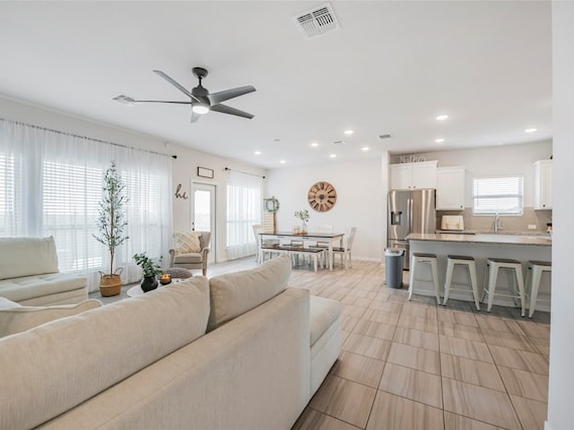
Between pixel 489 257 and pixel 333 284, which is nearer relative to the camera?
pixel 489 257

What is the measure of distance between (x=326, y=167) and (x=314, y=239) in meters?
2.55

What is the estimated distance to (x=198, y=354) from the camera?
0.91 meters

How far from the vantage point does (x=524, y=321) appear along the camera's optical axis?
9.82 feet

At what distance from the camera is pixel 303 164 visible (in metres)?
7.45

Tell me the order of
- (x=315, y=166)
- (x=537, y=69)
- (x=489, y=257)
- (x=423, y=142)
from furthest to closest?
1. (x=315, y=166)
2. (x=423, y=142)
3. (x=489, y=257)
4. (x=537, y=69)

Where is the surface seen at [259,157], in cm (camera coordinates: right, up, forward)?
(-71, 148, 653)

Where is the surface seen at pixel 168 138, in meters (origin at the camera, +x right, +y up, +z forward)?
(-2.30, 1.49, 4.88)

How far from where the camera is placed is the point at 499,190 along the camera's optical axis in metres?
5.61

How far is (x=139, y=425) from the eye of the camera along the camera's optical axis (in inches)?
26.0

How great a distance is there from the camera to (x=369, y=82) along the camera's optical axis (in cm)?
284

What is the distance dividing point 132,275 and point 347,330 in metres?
3.70

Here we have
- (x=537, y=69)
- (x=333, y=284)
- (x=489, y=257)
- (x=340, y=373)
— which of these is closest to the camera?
(x=340, y=373)

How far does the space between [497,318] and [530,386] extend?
1.38m

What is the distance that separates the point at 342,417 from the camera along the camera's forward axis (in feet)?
5.22

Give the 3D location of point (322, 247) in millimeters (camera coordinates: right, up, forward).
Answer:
(834, -772, 6167)

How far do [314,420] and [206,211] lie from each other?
5.17 meters

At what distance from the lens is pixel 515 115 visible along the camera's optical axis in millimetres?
3825

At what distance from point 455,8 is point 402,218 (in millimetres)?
4447

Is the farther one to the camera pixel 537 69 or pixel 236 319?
pixel 537 69

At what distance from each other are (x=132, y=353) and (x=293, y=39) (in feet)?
7.86

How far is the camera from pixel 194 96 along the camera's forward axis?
2.49 metres

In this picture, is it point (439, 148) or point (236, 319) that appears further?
point (439, 148)
